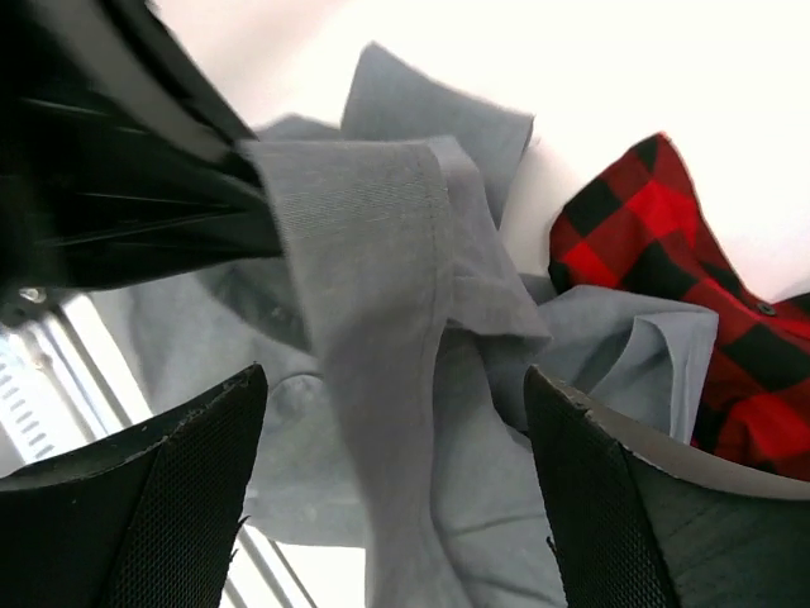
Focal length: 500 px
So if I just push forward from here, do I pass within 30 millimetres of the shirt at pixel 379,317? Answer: Yes.
